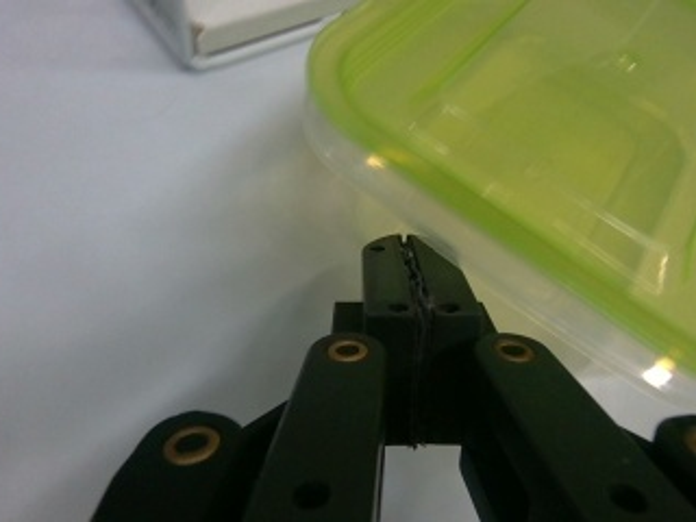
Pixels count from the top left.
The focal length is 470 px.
Q1. How much distance lies between the point at (566, 242) and the point at (325, 388), point to point, in m?
A1. 0.092 m

Q2. Tell me how far into the scene the point at (27, 253) sits, measured from the camera. [m]
A2. 0.118 m

Q3. Give the depth of the point at (451, 266) relative to the camera. [m]
A3. 0.091 m

Q4. Which is the more faraway one, the point at (18, 377) or the point at (325, 388)?
A4. the point at (18, 377)

Q5. the camera and the point at (686, 31) less than 0.084 m apart? Reply YES or NO.
A5. NO

